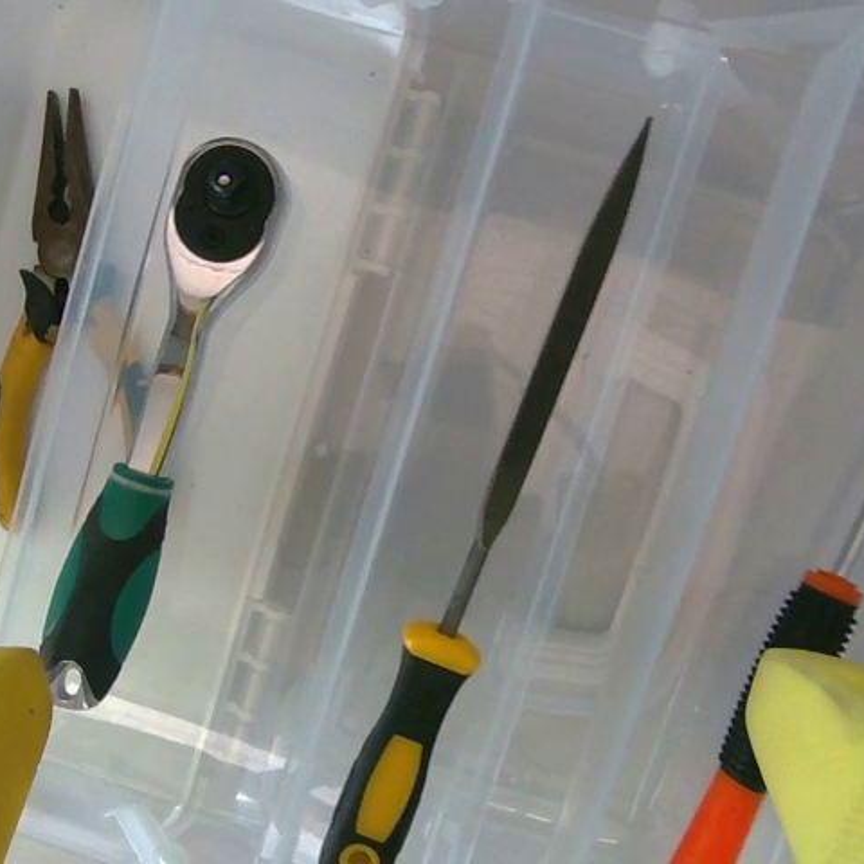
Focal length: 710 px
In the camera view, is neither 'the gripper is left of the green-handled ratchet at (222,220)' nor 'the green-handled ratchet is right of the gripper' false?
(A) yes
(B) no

(B)

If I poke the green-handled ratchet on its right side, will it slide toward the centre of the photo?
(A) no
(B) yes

(A)

